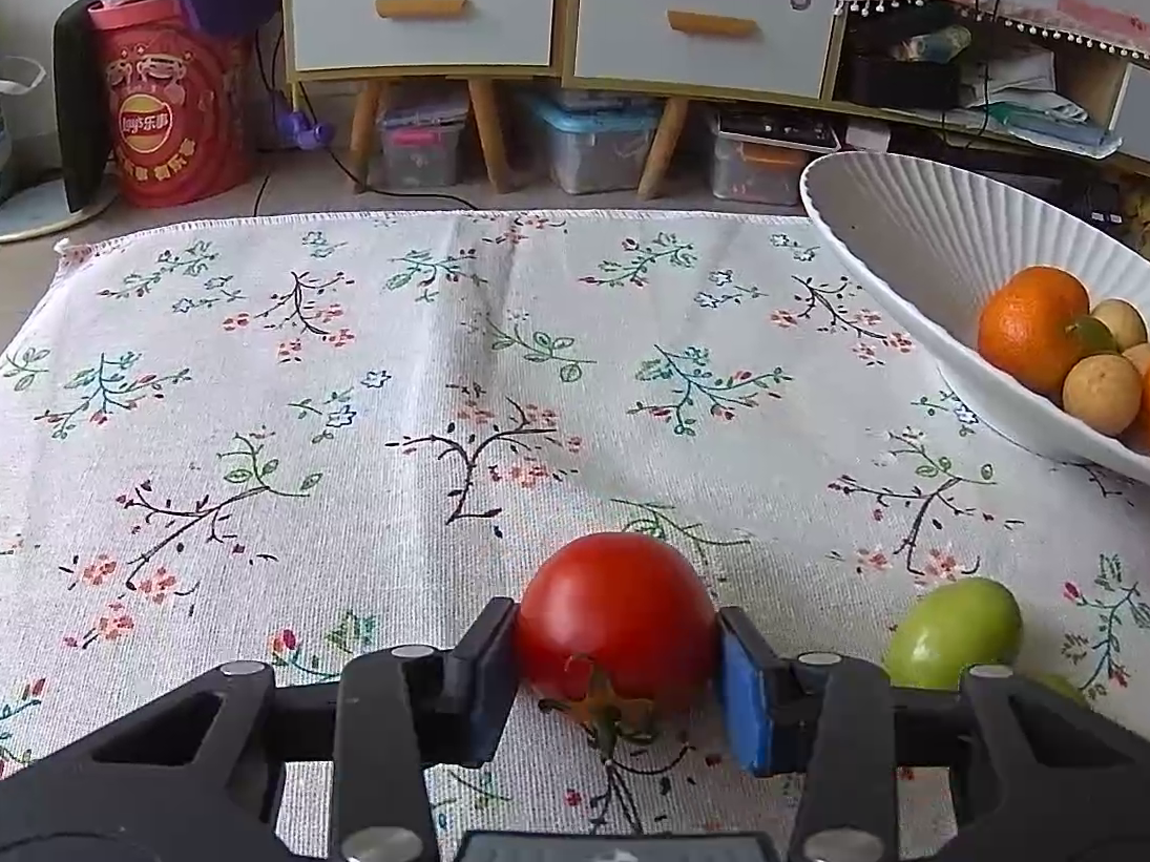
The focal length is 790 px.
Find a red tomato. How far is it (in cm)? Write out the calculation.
Location: (618, 605)
Edges: (519, 610), (714, 628)
Span in the image = √((714 − 519)² + (628 − 610)²) = 196 px
True span ≈ 3.5 cm
Depth = focal length × true span / span in the image = 790 × 3.5 / 196 = 14.1 cm
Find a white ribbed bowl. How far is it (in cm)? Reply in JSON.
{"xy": [933, 235], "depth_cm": 28.4}
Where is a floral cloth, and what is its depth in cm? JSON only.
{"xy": [291, 444], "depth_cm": 20.7}
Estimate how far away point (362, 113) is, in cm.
101.6
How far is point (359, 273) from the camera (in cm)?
27.9
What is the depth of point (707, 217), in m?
0.329
